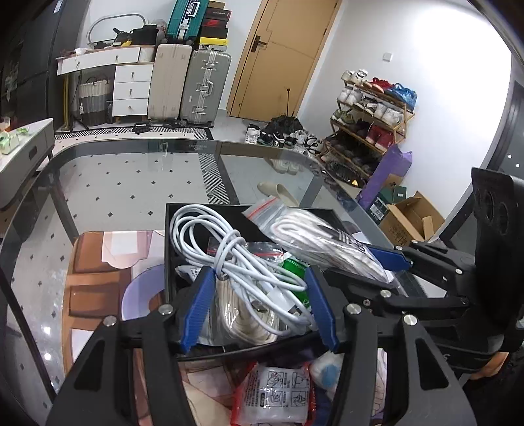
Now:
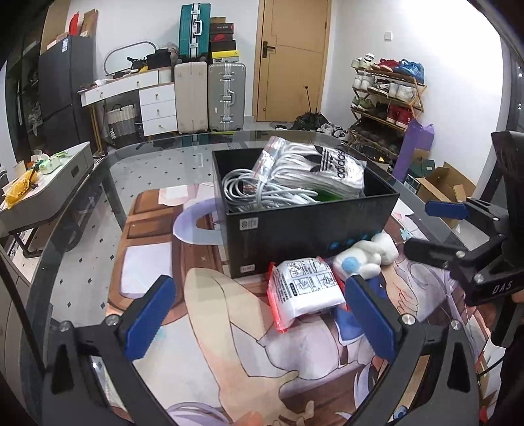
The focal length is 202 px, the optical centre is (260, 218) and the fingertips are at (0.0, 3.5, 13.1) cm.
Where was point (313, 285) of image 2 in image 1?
[283, 401]
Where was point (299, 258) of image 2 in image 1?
[282, 367]
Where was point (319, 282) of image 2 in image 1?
[291, 399]
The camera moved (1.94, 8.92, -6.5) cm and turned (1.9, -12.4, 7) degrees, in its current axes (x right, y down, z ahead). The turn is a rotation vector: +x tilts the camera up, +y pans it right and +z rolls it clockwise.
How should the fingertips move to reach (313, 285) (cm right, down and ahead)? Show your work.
Same point in image 1: (283, 401)
Lens distortion: too large to triangulate
Depth by eye ≈ 14.8 cm
Right of the camera ≈ 4.1 cm
Down from the camera ≈ 5.3 cm
Offset = (right, down, depth) - fingertips = (4.1, 5.3, 14.8) - (0.0, 3.5, 13.1) = (4.1, 1.8, 1.7) cm
Between the fingers? no
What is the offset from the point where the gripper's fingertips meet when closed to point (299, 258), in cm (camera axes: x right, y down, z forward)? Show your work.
Same point in image 1: (282, 367)
Lens distortion: too large to triangulate
Depth by eye ≈ 18.7 cm
Right of the camera = (x - centre x) * depth / focal length = (299 - 260) * 18.7 / 202 = 3.6 cm
Down from the camera = (y - centre y) * depth / focal length = (258 - 218) * 18.7 / 202 = 3.7 cm
Offset = (right, down, depth) - fingertips = (3.6, 3.7, 18.7) - (0.0, 3.5, 13.1) = (3.6, 0.2, 5.6) cm
Between the fingers? no
